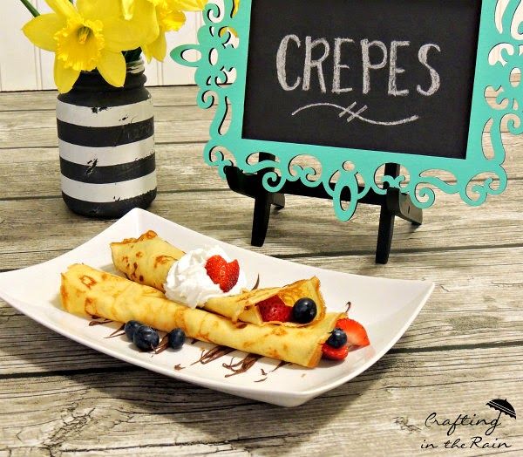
Prompt: Identify the one closer to the camera: the easel leg at 386,222 or the crepe at 193,322.
Response: the crepe

Prompt: how wide is the black and white striped vase at 107,144, more than 3.7 centimetres?
Response: yes

Prompt: What is the distance between the black and white striped vase at 107,144 and the black easel at 296,187, measured point to point?
Response: about 16.1 centimetres

Prompt: How wide does the easel leg at 386,222 measure?
Response: about 1.1 centimetres

Prompt: I'd like to know the width of the strawberry at 222,272.
Response: about 2.5 centimetres

Prompt: How far does the black and white striped vase at 107,144 extend at its longest?
Response: about 11.5 centimetres

Prompt: distance from camera to the black and white striped vase at 107,144?
Response: about 98.4 centimetres

Prompt: Looking at this photo, what's the depth of the black easel?
Response: about 96.6 centimetres

